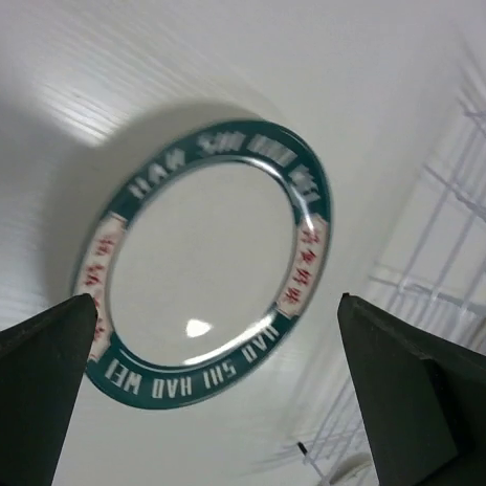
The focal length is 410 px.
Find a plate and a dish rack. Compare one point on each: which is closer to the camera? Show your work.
Plate: at (202, 264), depth ≈ 24.0 cm
Dish rack: at (470, 269), depth ≈ 51.8 cm
Comparison: 24.0 < 51.8
Closer to the camera: plate
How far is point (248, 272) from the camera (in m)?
0.267
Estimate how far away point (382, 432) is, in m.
0.106
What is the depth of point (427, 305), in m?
0.483
